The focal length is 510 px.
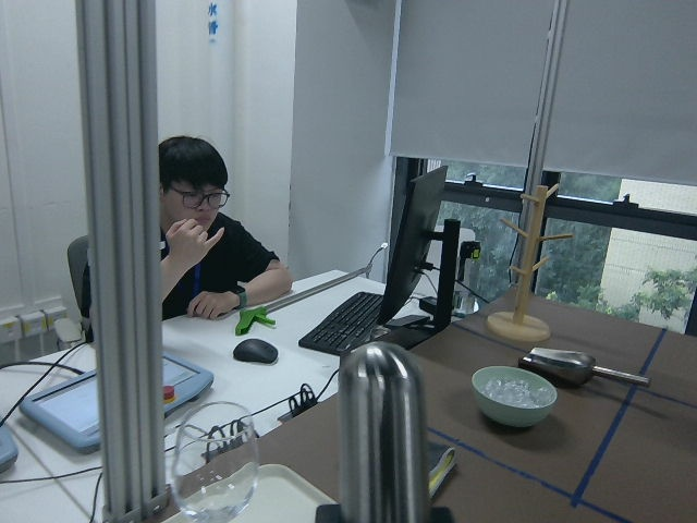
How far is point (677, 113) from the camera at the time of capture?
7.176 ft

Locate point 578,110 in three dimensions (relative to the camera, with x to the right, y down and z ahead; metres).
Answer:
(1.096, -0.735, 2.416)

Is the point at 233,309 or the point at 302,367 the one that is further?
the point at 233,309

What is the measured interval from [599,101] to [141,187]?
7.869 ft

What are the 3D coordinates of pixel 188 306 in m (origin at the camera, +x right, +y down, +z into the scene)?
(-0.446, 0.118, 1.411)

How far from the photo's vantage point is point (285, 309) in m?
1.52

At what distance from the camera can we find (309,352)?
4.099 feet

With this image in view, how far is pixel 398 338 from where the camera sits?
1204mm

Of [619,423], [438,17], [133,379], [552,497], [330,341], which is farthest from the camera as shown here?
[438,17]

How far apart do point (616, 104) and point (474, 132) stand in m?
0.70

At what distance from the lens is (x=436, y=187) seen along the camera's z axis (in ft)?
4.13

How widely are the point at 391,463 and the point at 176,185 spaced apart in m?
1.27

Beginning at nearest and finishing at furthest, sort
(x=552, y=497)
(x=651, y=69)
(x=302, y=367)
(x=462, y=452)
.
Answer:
(x=552, y=497) → (x=462, y=452) → (x=302, y=367) → (x=651, y=69)

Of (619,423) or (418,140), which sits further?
(418,140)

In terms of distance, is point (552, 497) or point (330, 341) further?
point (330, 341)

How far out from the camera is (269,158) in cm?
248.9

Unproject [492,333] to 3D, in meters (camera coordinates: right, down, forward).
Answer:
(0.334, 0.162, 1.179)

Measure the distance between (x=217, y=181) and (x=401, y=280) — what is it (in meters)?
0.56

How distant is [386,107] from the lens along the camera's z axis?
297.2 centimetres

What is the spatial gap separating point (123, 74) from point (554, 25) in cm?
120.0

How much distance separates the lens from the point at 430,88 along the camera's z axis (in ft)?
9.37

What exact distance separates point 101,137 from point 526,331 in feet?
3.23

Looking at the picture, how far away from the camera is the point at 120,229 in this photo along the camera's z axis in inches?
20.08
